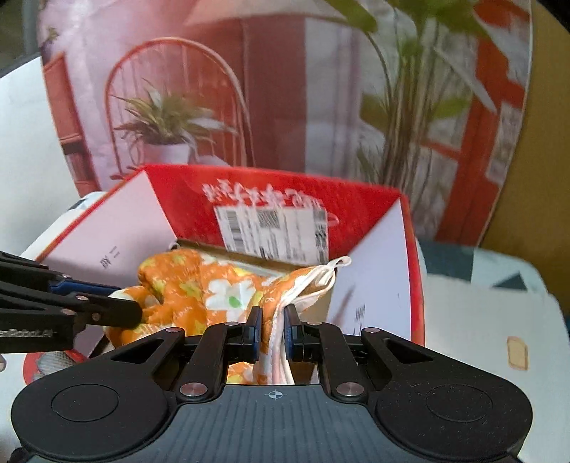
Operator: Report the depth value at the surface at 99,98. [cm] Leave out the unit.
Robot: 50.5
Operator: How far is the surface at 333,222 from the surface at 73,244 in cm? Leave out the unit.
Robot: 27.0
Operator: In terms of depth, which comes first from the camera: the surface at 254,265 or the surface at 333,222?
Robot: surface at 333,222
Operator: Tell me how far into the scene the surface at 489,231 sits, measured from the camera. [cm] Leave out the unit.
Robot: 40.8
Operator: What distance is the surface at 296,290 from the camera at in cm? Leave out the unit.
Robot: 14.9
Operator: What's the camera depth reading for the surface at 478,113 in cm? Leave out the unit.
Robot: 29.5
